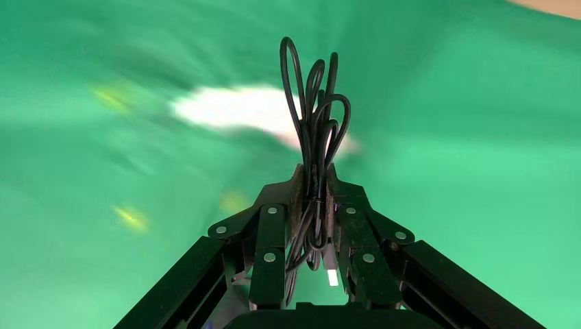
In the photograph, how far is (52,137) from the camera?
0.573 ft

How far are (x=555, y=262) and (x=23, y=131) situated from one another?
43.1 cm

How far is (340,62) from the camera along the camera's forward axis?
18.8cm

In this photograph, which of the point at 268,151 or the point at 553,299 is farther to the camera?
the point at 553,299

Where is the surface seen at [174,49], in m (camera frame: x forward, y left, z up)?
(0.171, 0.068, 0.068)

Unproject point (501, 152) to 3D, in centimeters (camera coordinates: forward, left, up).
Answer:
(23.2, -16.3, 1.2)

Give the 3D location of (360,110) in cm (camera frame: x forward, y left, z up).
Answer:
(20.1, -4.6, 3.8)

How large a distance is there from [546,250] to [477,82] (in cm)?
18.1

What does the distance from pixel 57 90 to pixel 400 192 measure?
232 millimetres

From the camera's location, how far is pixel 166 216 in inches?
8.03

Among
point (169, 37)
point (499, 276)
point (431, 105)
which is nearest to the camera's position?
point (169, 37)

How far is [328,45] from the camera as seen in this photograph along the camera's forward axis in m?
0.183

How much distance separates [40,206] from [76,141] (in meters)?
0.051

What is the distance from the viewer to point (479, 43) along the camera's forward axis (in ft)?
0.648

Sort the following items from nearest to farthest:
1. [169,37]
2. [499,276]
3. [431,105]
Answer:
[169,37], [431,105], [499,276]

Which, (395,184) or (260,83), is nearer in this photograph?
(260,83)

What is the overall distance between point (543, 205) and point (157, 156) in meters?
0.310

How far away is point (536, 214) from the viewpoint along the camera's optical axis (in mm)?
255

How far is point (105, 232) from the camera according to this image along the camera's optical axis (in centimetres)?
20.1

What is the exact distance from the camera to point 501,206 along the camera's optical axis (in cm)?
24.7

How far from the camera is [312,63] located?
0.184m

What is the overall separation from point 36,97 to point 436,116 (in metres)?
0.251

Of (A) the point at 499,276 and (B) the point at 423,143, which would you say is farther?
(A) the point at 499,276
